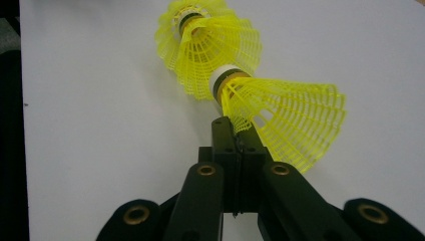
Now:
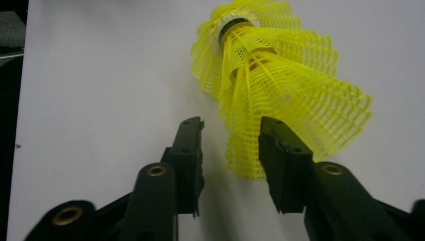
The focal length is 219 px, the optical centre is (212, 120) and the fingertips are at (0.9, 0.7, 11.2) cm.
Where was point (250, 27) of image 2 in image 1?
[202, 18]
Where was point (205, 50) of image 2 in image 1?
[169, 38]
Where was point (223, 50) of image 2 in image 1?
[181, 38]
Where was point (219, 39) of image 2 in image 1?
[179, 30]
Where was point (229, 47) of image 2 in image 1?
[186, 34]
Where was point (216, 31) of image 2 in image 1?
[177, 24]
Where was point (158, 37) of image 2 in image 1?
[131, 29]
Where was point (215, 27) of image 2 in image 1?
[176, 21]
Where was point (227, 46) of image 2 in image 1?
[184, 34]
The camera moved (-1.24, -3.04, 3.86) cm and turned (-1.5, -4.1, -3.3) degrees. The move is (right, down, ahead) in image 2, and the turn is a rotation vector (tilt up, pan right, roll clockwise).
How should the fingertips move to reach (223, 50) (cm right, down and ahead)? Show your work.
Match in image 1: (181, 38)
Lens distortion: small
With the camera's turn undone = (181, 38) rotated by (1.5, 4.1, 3.3) degrees = (202, 31)
Disparity in x = 202 − 223 = -21 px
Pixels from centre = 202 − 212 = -10 px
Depth = (focal length × move right − pixels from centre × move ahead) / disparity = (219 × (-1.24) − (-10) × 3.86) / (-21) = (-271.56 − (-38.6)) / (-21) = -232.96 / (-21) = 11.1 cm
Right of the camera = (x − centre x) × depth / focal length = (223 − 212) × 11.1 / 219 = 0.6 cm
Down from the camera = (y − centre y) × depth / focal length = (50 − 120) × 11.1 / 219 = -3.5 cm
Offset = (right, down, depth) − fingertips = (0.6, -3.5, 11.1) − (0.9, 0.7, 11.2) = (-0.3, -4.2, -0.1) cm
Between the fingers? no
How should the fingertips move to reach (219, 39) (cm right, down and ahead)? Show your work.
Match in image 1: (179, 30)
Lens distortion: small
With the camera's turn undone = (179, 30) rotated by (1.5, 4.1, 3.3) degrees = (200, 23)
Disparity in x = 200 − 219 = -19 px
Pixels from centre = 200 − 212 = -12 px
Depth = (focal length × move right − pixels from centre × move ahead) / disparity = (219 × (-1.24) − (-12) × 3.86) / (-19) = (-271.56 − (-46.32)) / (-19) = -225.24 / (-19) = 11.9 cm
Right of the camera = (x − centre x) × depth / focal length = (219 − 212) × 11.9 / 219 = 0.4 cm
Down from the camera = (y − centre y) × depth / focal length = (39 − 120) × 11.9 / 219 = -4.4 cm
Offset = (right, down, depth) − fingertips = (0.4, -4.4, 11.9) − (0.9, 0.7, 11.2) = (-0.5, -5.1, 0.7) cm
Between the fingers? no
